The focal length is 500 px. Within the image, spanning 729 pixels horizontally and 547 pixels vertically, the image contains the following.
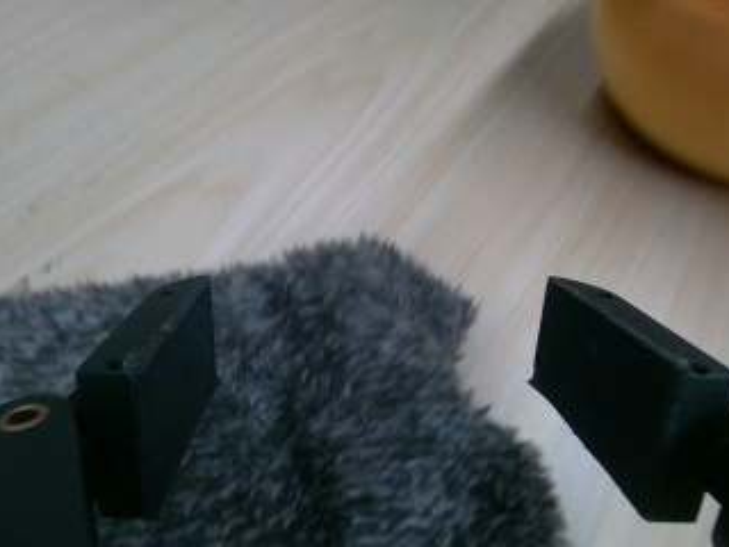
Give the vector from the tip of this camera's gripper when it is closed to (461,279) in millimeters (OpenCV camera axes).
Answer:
(27, -6, 39)

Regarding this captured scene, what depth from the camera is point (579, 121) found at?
7.90 inches

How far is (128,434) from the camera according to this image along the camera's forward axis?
0.060 m

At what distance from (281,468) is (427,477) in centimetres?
2.9

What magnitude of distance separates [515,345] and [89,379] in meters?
0.113

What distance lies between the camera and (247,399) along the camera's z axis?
0.088m

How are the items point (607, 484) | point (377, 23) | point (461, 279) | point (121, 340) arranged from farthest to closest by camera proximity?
point (377, 23), point (461, 279), point (607, 484), point (121, 340)

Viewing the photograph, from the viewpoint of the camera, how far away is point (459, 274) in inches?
6.06

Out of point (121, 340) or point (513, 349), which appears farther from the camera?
point (513, 349)

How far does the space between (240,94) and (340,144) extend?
0.047 meters

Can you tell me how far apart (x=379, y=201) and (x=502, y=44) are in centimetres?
11.4

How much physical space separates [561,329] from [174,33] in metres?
0.204

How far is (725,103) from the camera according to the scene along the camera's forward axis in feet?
0.503

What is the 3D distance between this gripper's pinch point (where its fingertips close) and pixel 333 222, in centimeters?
5.4

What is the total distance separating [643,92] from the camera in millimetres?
168

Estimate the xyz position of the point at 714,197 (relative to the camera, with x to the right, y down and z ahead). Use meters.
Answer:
(0.124, -0.027, 0.183)

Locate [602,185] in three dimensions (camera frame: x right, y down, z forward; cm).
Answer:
(8.5, -3.1, 18.2)

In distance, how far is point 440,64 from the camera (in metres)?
0.214

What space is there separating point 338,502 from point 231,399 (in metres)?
0.026

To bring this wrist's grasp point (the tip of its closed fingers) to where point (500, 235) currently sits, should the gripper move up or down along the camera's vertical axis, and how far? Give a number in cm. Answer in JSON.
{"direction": "up", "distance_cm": 2.0}

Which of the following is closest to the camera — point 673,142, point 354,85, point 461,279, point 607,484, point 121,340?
point 121,340

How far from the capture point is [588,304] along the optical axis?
82 millimetres

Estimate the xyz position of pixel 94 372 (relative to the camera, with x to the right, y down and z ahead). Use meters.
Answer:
(-0.034, 0.012, 0.059)

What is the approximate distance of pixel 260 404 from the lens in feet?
0.287

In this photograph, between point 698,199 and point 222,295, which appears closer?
point 222,295

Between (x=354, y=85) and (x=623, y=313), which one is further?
(x=354, y=85)

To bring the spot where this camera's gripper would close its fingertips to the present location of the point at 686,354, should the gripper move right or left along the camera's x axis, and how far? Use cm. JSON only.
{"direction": "right", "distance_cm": 4.1}
